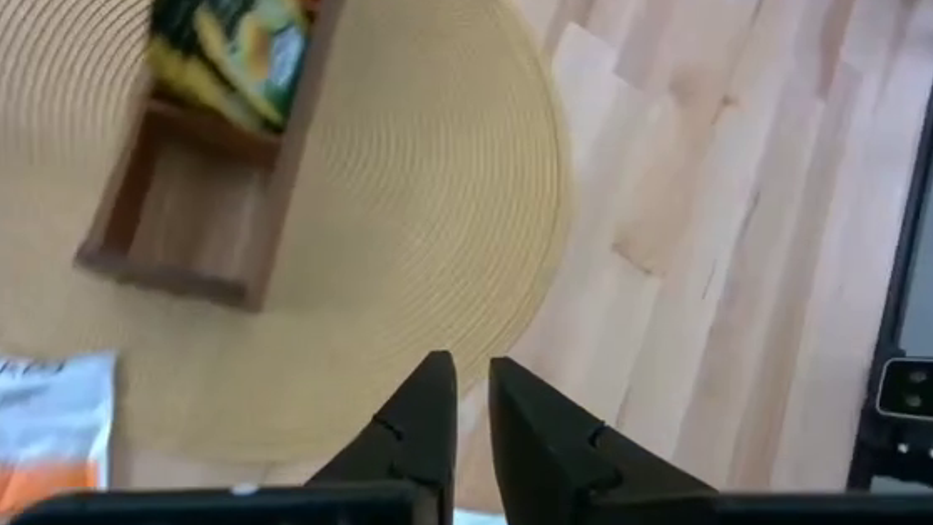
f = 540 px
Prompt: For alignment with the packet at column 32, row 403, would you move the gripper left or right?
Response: left

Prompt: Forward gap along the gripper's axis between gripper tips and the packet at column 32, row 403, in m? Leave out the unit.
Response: 0.130

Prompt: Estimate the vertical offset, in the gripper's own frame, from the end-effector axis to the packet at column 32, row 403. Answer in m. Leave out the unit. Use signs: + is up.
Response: -0.090

